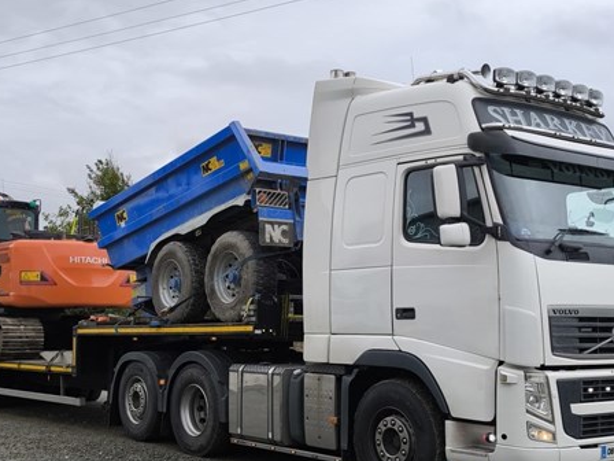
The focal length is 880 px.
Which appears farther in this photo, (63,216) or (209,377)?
(63,216)

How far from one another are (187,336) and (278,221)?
1950mm

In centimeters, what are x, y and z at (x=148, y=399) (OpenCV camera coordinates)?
(-189, 202, 1043)

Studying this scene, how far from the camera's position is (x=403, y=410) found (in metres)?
7.20

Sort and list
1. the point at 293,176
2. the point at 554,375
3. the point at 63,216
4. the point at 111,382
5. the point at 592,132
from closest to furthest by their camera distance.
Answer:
the point at 554,375 < the point at 592,132 < the point at 293,176 < the point at 111,382 < the point at 63,216

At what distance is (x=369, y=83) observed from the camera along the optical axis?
27.3 feet

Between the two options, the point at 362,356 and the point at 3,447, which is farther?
the point at 3,447

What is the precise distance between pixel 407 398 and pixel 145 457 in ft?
12.0

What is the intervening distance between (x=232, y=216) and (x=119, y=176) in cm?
2120

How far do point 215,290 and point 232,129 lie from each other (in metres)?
1.81

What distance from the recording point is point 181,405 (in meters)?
10.0

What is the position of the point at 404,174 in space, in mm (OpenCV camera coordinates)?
(826, -469, 7528)

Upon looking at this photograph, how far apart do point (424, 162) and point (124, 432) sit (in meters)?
6.23

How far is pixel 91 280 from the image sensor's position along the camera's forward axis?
1464 centimetres

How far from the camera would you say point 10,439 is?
1084cm

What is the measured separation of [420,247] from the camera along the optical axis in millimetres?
7283

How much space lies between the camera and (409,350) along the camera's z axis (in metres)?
7.25

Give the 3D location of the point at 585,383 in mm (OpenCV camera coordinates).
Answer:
(2073, 1139, 6698)

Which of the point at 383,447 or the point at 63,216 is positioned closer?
the point at 383,447

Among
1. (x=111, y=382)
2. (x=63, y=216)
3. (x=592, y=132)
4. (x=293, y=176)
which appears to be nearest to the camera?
(x=592, y=132)

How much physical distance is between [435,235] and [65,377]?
7278 mm

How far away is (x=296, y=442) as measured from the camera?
27.3 feet

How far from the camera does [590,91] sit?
8.07m
